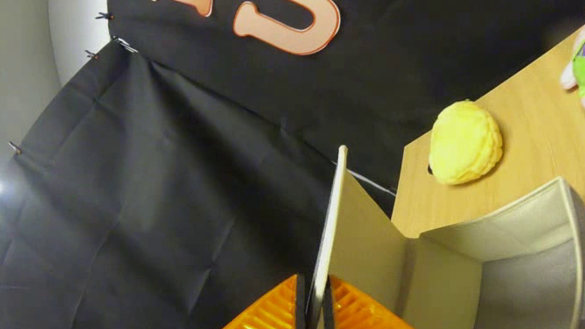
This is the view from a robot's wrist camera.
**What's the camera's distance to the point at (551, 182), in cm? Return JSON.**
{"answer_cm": 17.8}

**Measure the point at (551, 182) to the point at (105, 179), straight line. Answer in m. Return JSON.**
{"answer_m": 1.113}

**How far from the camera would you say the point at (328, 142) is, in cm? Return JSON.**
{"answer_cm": 106.8}

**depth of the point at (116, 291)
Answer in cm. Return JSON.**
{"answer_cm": 72.5}

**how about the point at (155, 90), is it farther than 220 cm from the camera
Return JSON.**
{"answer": false}

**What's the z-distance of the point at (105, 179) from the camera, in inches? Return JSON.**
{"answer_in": 33.7}

